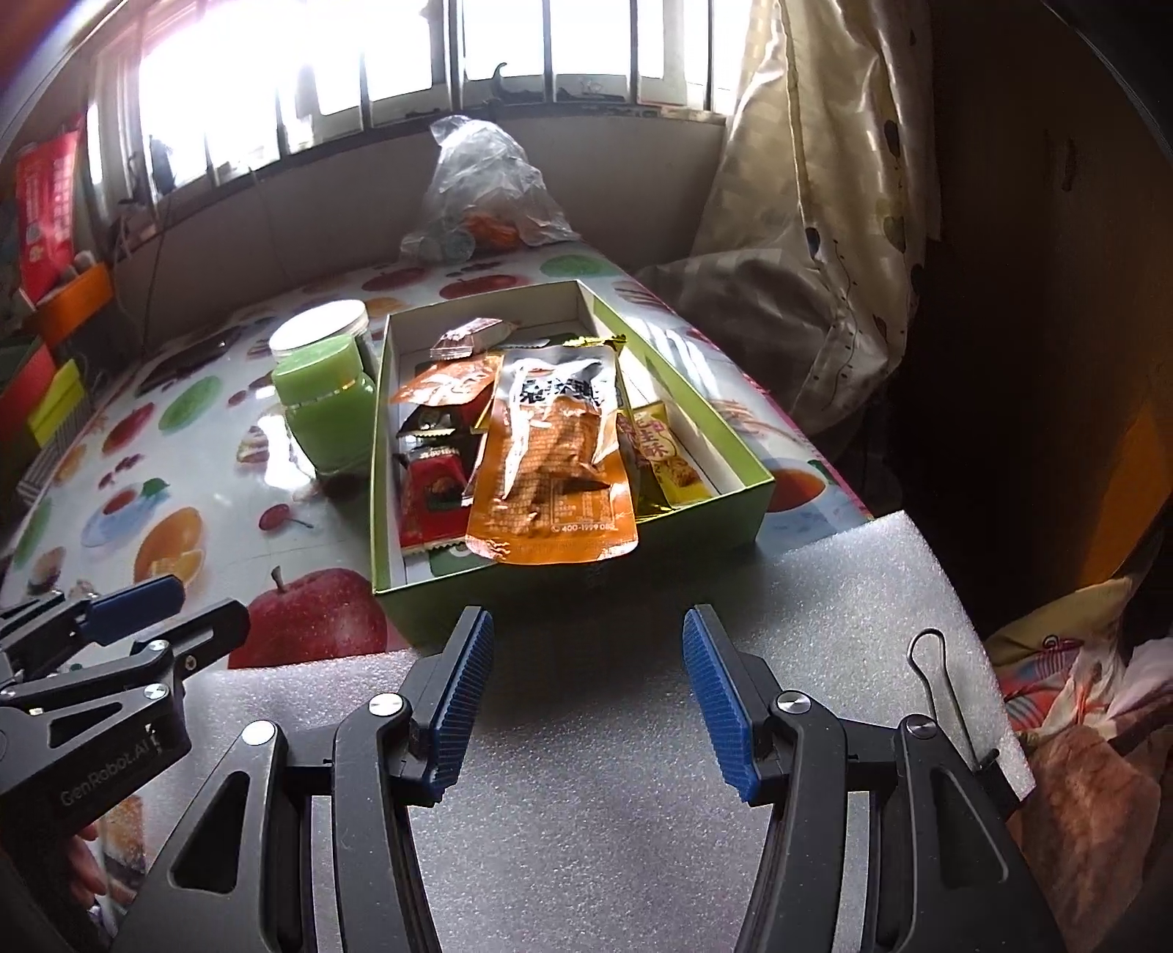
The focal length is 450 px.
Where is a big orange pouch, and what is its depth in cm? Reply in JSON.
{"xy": [551, 498], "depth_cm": 15.2}
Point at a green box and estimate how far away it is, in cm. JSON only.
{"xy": [425, 607], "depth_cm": 13.8}
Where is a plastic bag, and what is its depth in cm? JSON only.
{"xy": [486, 200], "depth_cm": 44.7}
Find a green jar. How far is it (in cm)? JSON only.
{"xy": [323, 388], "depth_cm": 19.0}
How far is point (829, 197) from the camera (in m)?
0.434
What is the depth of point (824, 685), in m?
0.129
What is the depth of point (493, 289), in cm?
41.3
